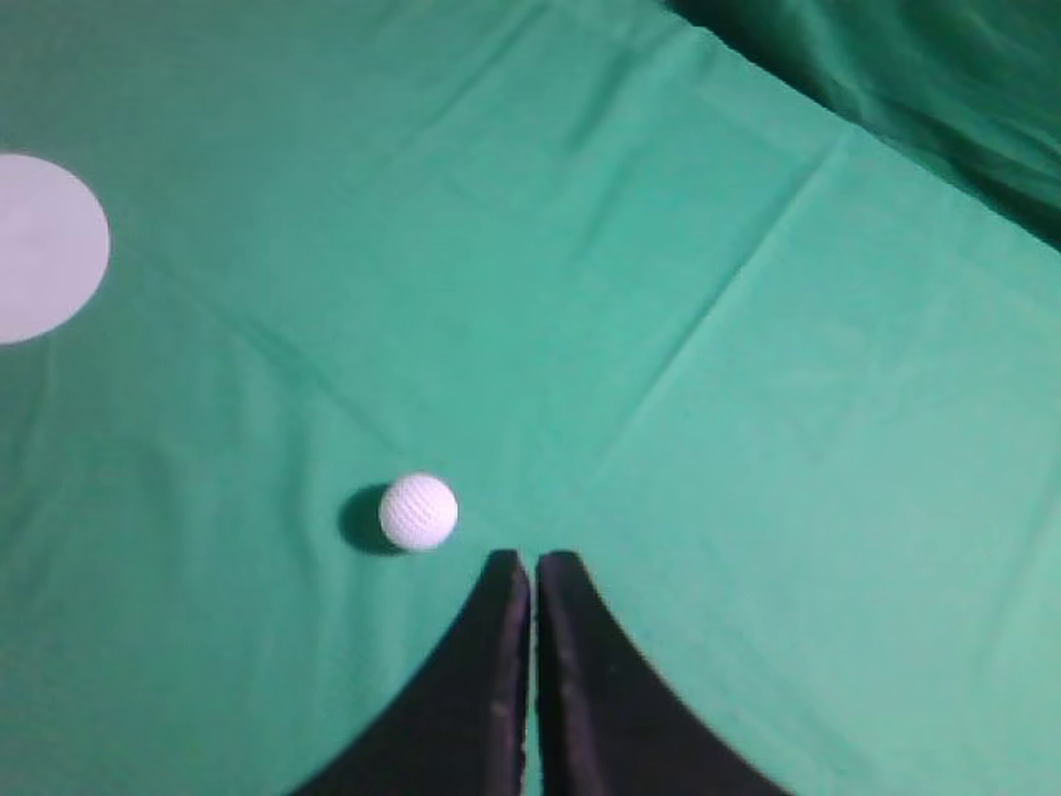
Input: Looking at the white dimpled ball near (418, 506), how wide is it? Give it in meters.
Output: 0.040 m.
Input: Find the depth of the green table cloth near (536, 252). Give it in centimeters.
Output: 51.5 cm.
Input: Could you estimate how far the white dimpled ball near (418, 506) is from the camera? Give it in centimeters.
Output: 42.0 cm.
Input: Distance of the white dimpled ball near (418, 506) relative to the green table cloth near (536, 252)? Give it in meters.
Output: 0.184 m.
